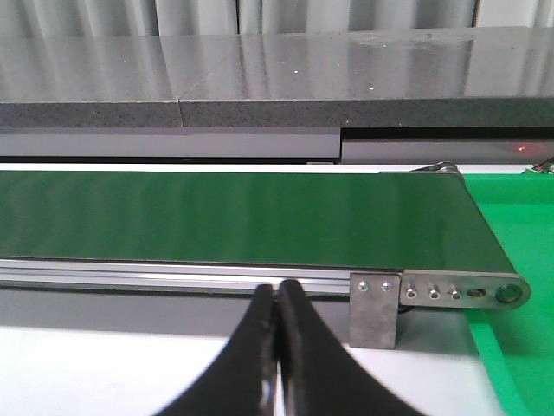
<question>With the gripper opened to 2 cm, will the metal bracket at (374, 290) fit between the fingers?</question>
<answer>no</answer>
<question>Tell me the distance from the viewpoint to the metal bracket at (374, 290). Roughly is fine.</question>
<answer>29 cm</answer>
